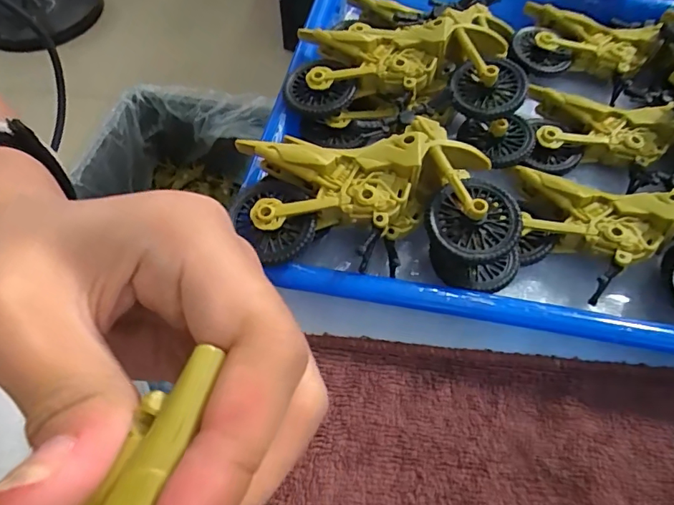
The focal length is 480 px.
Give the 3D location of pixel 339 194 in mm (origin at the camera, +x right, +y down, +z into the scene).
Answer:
(1, -24, 198)

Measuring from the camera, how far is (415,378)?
202 mm

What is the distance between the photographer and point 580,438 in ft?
0.613

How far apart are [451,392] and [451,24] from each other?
0.578ft

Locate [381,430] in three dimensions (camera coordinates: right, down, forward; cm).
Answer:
(1.8, 7.1, 19.2)

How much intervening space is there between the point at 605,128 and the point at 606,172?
0.023 metres

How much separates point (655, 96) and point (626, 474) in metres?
0.197

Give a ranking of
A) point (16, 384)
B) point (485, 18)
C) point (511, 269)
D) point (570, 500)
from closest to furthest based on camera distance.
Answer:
point (16, 384)
point (570, 500)
point (511, 269)
point (485, 18)

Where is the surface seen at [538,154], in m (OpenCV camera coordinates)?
(0.104, -0.050, 0.248)

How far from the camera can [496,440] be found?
190 millimetres

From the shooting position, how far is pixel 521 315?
0.191 meters

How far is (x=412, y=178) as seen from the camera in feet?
0.659

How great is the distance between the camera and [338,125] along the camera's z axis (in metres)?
0.252

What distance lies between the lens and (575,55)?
0.282 metres

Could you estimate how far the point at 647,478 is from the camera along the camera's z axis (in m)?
0.183

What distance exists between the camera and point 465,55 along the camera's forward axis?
0.245 m

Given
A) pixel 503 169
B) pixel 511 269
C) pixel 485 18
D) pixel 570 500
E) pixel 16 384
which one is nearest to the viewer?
pixel 16 384

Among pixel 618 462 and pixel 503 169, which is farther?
pixel 503 169

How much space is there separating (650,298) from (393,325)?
120mm

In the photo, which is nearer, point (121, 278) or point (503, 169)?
point (121, 278)

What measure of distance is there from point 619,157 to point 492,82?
7.7cm

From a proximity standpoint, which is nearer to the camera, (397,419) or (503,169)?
(397,419)
